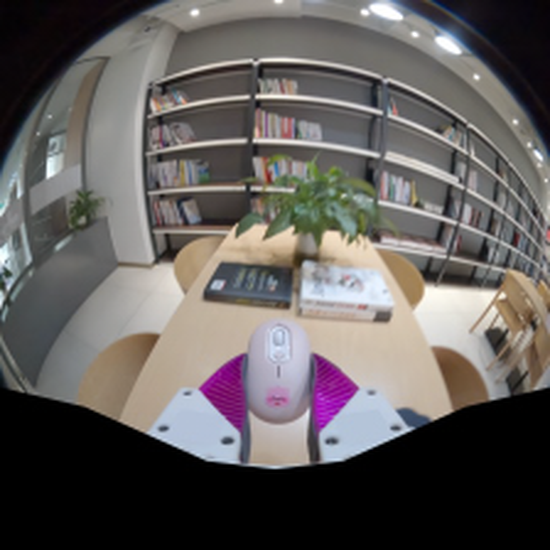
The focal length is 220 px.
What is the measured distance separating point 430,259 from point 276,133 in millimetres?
2328

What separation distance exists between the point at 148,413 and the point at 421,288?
987mm

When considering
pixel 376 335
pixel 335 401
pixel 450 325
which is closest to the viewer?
pixel 335 401

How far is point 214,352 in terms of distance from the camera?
0.443m

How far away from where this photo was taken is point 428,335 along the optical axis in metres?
1.456

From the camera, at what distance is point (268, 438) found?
0.286 metres

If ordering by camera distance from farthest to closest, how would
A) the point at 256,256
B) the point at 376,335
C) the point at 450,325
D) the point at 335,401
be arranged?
the point at 450,325
the point at 256,256
the point at 376,335
the point at 335,401

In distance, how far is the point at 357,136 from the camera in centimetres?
162.7

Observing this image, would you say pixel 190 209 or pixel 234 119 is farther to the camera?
pixel 190 209

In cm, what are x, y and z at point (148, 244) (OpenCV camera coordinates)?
(-141.6, -33.5, 208.1)

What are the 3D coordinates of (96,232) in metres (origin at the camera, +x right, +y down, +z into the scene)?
(-2.015, -0.477, 1.737)

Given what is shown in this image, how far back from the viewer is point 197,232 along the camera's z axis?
2.023m

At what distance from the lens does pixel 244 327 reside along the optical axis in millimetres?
514

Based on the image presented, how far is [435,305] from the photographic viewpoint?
179.7 cm

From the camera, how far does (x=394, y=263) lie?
0.965m

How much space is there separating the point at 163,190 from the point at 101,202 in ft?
3.007

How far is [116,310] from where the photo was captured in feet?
5.188

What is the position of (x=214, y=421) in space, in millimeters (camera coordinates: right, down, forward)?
(-27, 66, 77)

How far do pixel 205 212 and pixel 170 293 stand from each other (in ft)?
3.134

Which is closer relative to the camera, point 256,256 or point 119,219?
point 256,256

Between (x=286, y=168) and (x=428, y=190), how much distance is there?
1.596m

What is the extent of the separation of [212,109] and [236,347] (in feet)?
7.199
